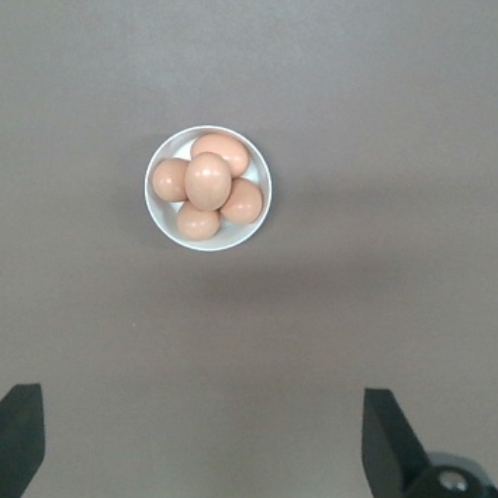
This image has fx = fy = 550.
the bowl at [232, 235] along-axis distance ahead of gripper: 0.365 m
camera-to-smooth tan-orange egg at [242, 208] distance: 0.510 m
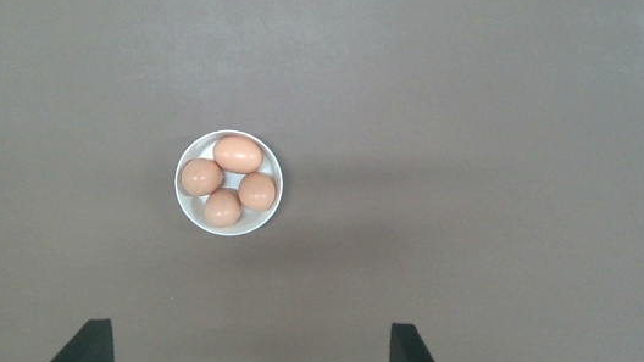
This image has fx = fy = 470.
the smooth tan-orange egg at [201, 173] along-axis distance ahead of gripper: 0.359 m
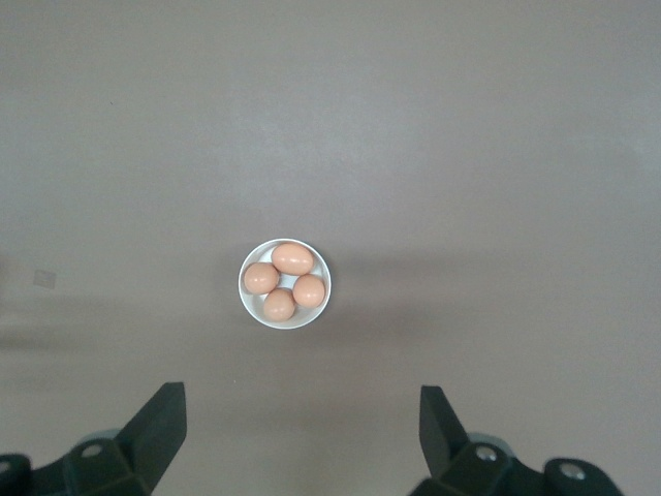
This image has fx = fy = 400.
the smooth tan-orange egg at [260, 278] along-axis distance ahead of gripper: 0.348 m
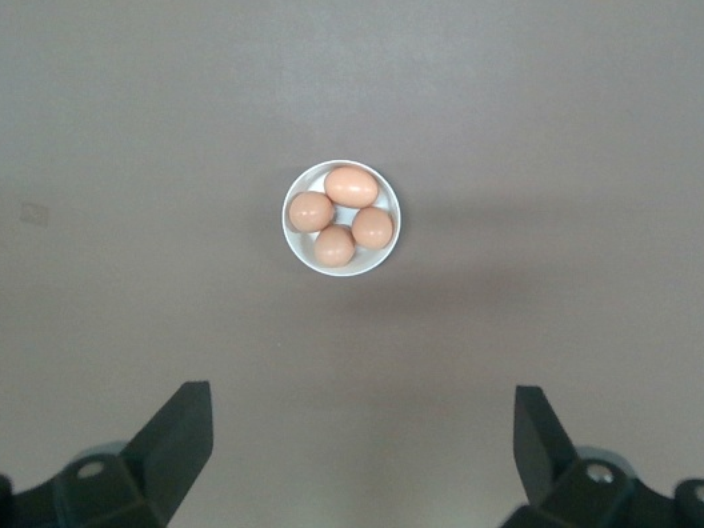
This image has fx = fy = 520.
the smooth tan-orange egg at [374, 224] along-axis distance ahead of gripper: 0.359 m
